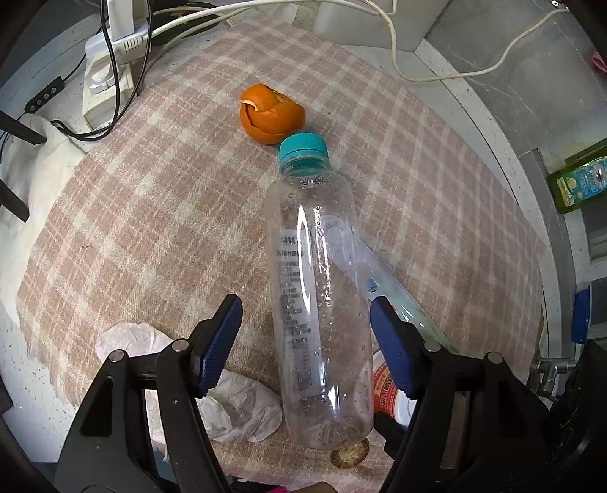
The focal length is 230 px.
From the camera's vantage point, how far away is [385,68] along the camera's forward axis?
265 millimetres

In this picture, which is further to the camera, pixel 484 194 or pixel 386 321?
pixel 484 194

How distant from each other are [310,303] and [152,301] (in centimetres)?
9.7

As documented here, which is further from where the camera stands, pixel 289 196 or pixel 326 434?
pixel 289 196

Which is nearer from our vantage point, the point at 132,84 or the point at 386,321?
the point at 386,321

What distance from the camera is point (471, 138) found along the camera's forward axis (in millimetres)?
300

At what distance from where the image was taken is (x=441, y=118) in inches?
9.82

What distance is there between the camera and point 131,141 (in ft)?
0.434

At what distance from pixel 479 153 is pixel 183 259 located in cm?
43.8

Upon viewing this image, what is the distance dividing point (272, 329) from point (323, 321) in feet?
0.172

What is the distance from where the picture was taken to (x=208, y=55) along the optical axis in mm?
168

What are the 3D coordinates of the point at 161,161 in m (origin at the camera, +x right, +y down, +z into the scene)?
(-0.101, -0.056, 0.138)

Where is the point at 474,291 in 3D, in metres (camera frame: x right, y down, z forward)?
(0.185, 0.055, 0.201)

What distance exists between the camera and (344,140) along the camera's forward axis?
0.189m

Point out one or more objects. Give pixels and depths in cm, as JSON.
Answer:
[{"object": "checked cloth", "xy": [159, 212], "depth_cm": 13.1}]

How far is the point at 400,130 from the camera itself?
8.59 inches

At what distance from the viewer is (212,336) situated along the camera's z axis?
7.7cm

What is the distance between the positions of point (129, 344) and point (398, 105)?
337 mm
